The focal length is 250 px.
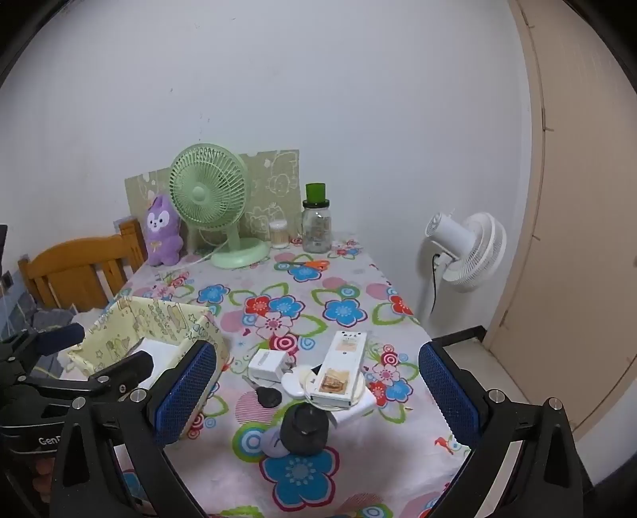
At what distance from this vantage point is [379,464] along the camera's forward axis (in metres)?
0.200

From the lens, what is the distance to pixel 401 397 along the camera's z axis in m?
0.279

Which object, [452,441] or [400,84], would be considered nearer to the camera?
[452,441]

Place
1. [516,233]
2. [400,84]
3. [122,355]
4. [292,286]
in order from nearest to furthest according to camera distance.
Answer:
[122,355] → [292,286] → [400,84] → [516,233]

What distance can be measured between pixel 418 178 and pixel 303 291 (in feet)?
1.904

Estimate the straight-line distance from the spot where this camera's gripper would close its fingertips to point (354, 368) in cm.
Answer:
15.7

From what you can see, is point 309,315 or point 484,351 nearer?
point 309,315

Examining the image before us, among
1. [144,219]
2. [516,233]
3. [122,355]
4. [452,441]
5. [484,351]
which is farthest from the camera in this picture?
[484,351]

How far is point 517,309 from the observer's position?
938mm

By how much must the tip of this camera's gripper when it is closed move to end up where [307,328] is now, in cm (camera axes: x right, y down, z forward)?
(-1.6, 5.7, 28.2)

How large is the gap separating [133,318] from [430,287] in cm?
104.7

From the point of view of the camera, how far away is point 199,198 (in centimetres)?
48.3

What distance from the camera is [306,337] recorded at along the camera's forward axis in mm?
390

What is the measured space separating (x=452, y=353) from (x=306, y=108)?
136.7 cm

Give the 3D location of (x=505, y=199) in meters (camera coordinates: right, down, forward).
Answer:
(0.845, -0.331, 0.823)

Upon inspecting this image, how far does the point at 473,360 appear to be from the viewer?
43.95 inches

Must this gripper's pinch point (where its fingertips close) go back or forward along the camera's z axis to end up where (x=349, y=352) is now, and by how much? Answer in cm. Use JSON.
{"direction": "forward", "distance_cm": 16.1}

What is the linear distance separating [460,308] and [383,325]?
934 millimetres

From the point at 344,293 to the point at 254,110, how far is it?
573 mm

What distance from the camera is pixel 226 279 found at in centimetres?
56.7

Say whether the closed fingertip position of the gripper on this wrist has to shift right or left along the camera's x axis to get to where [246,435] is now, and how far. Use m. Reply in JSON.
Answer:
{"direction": "left", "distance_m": 0.085}

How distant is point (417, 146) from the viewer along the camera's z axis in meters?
0.696

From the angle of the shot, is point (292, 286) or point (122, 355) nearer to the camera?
point (122, 355)

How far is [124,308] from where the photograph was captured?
0.323m

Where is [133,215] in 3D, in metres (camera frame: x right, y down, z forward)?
(-0.631, -0.198, 0.654)

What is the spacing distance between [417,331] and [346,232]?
1.594 feet

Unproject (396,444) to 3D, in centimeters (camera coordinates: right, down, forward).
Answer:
(9.2, 19.6, 21.9)
